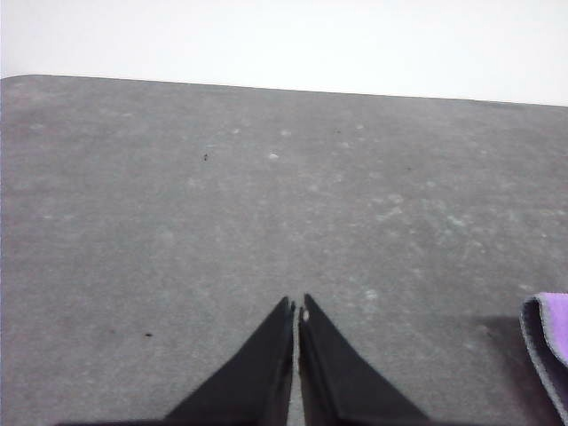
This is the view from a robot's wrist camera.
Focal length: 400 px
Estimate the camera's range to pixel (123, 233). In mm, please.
333 millimeters

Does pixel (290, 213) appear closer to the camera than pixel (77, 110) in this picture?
yes

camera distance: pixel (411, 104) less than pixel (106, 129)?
no

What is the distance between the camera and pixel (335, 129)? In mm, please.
573 millimeters

